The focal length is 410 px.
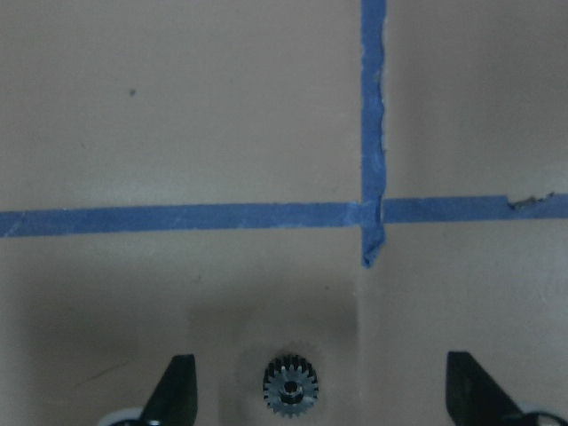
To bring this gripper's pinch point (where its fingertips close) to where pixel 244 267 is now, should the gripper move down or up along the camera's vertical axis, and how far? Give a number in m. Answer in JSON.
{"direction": "up", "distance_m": 0.036}

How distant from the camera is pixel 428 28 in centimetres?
15.8

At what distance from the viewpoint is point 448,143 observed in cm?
16.3

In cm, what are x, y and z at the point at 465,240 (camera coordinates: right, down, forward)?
(7.3, 1.1, 16.7)

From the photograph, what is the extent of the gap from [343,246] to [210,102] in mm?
77

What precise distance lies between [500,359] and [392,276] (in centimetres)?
5.9

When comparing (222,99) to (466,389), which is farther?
(222,99)

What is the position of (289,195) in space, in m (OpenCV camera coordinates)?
(0.001, -0.008, 0.163)

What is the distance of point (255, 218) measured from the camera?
0.163 meters

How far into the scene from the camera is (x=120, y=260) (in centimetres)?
16.2

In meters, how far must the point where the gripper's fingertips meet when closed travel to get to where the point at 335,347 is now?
0.012

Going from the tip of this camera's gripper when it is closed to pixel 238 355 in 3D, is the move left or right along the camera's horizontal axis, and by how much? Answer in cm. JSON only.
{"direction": "left", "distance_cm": 3.2}

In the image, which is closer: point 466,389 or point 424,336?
point 466,389

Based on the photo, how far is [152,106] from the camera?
15.7 cm

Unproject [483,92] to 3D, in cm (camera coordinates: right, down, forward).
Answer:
(7.7, -4.8, 16.2)

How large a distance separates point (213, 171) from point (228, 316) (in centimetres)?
5.8

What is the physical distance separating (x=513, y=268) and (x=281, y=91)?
0.388 ft

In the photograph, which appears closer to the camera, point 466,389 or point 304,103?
point 466,389

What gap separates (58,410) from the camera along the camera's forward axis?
0.167m

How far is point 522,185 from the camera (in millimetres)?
166

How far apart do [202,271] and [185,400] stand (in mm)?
49

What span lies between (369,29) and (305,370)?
13.5 centimetres

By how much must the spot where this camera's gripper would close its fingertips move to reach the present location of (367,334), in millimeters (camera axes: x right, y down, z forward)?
(21, -8, 9)

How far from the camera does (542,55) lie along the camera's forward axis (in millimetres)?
161

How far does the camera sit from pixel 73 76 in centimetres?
15.5
